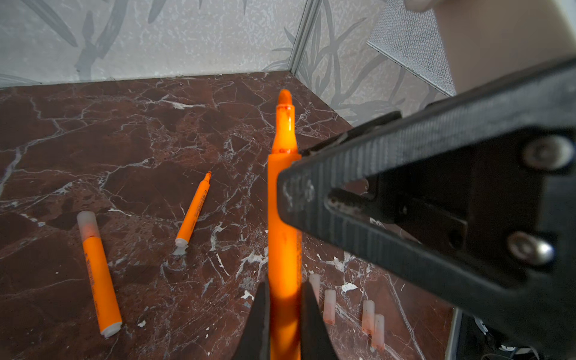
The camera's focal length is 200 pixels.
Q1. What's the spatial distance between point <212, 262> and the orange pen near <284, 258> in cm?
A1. 21.4 centimeters

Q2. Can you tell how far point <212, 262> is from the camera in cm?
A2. 26.1 centimeters

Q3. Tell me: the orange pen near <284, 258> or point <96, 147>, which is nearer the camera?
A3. The orange pen near <284, 258>

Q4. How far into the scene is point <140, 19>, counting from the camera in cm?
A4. 40.5 centimeters

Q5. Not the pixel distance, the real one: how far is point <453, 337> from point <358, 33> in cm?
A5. 70.5 centimeters

